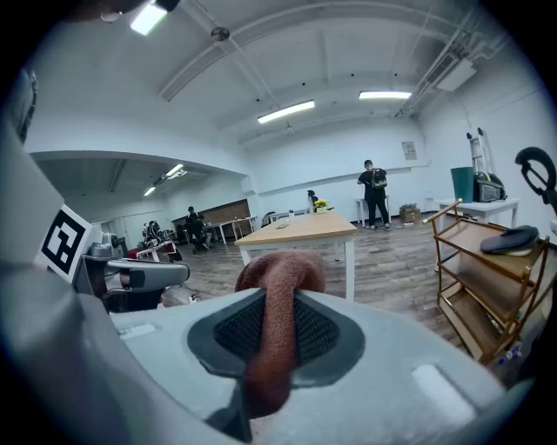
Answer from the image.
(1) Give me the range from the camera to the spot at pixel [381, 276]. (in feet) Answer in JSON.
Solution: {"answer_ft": 3.8}
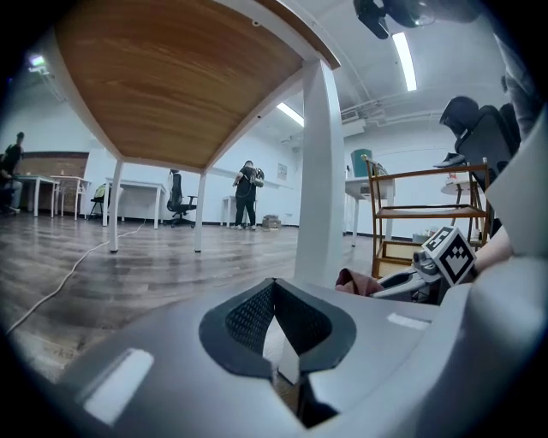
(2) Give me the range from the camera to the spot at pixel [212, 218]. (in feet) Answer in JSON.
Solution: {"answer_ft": 10.1}
